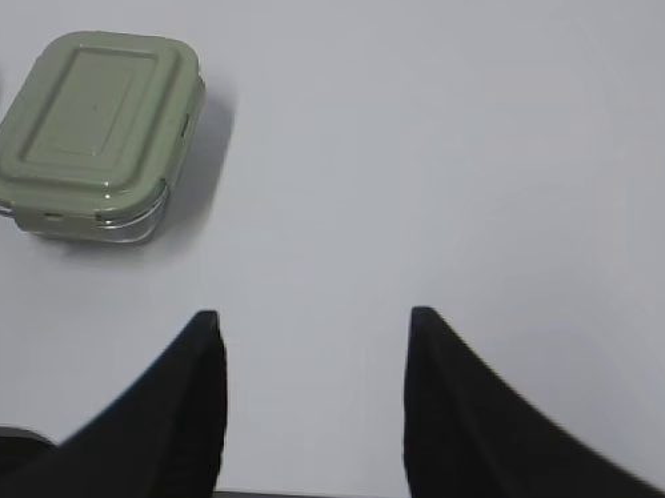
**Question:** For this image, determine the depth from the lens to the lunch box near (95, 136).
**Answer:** 35.7 cm.

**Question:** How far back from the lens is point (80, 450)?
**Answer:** 7.6 cm.

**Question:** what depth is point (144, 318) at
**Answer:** 36.2 cm.

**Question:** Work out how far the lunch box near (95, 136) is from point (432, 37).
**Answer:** 26.2 cm.

